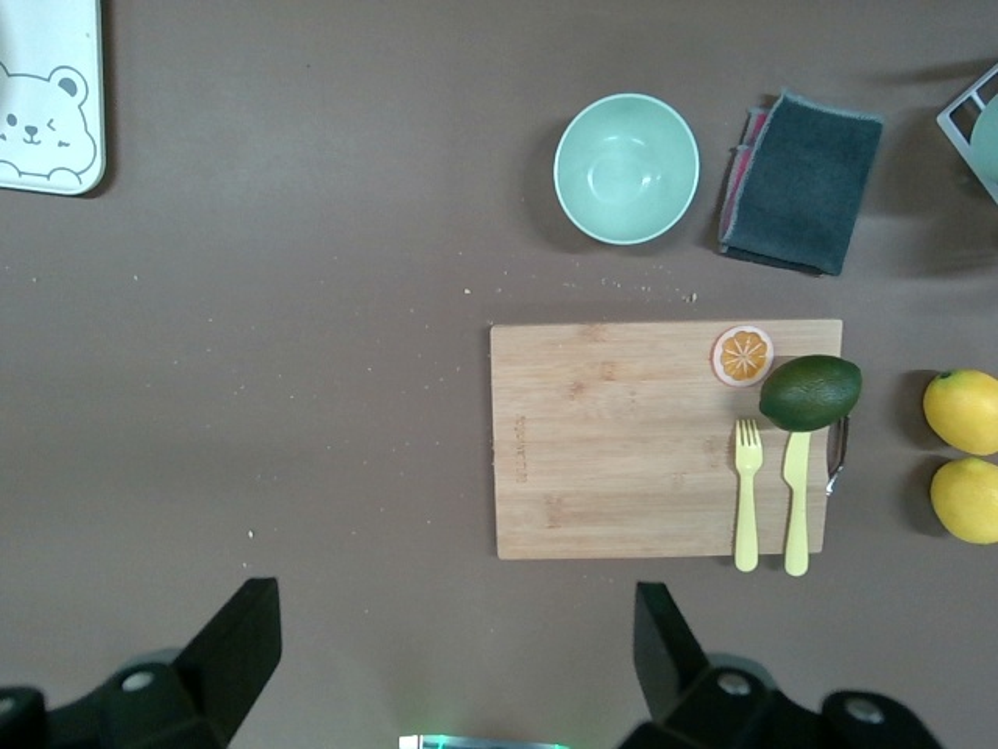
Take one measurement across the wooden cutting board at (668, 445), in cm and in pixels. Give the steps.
True size ≈ 23.5 cm
Opposite edges: (665, 323), (671, 556)
Size in the image = √((671 − 665)² + (556 − 323)²) = 233 px
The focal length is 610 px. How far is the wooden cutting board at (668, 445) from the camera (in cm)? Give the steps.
Depth = focal length × true size ÷ size in the image = 610 × 23.5 ÷ 233 = 61.5 cm
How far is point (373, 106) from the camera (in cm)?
54.1
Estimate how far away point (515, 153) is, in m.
0.55
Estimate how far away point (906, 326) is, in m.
0.57
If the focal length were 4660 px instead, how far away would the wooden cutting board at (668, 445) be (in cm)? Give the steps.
Depth = focal length × true size ÷ size in the image = 4660 × 23.5 ÷ 233 = 470.0 cm
